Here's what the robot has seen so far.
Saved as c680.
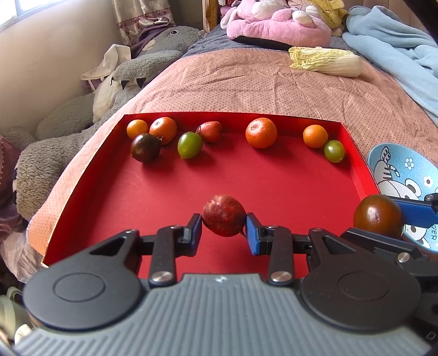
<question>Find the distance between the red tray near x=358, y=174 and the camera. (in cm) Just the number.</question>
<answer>21.9</answer>
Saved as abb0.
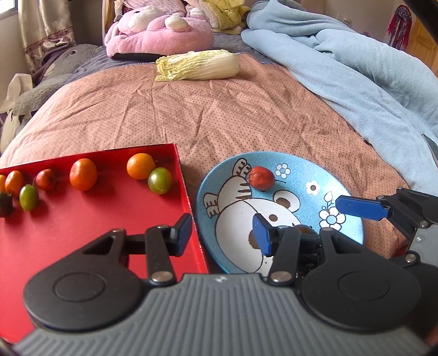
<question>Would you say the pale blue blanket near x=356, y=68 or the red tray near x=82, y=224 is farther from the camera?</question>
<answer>pale blue blanket</answer>
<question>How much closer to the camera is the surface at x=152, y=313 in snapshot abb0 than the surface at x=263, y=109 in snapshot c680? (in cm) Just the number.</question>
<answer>29.7</answer>
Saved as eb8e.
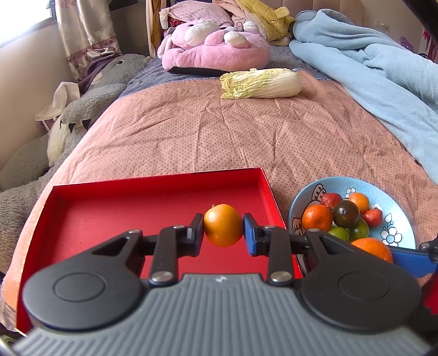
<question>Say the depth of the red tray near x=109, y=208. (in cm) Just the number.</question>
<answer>26.1</answer>
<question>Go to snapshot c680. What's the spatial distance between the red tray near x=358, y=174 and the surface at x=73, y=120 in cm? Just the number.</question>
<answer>104.9</answer>
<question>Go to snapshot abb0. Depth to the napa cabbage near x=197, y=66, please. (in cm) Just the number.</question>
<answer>44.4</answer>
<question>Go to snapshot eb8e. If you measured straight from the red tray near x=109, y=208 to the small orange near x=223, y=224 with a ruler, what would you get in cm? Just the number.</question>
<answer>20.8</answer>
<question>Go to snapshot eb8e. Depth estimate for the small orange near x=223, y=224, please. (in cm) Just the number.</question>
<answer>13.5</answer>
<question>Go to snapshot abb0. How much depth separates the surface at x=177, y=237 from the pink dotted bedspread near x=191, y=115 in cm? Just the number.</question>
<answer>26.4</answer>
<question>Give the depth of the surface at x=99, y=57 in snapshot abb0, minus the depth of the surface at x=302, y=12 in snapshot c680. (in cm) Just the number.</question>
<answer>15.8</answer>
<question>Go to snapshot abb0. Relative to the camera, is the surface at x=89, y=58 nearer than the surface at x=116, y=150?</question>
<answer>No.</answer>
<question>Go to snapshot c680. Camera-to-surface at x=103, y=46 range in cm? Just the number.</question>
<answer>105.0</answer>
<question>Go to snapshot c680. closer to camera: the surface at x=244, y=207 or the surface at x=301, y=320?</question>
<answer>surface at x=301, y=320</answer>
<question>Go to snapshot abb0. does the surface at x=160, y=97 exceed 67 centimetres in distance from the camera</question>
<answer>No.</answer>
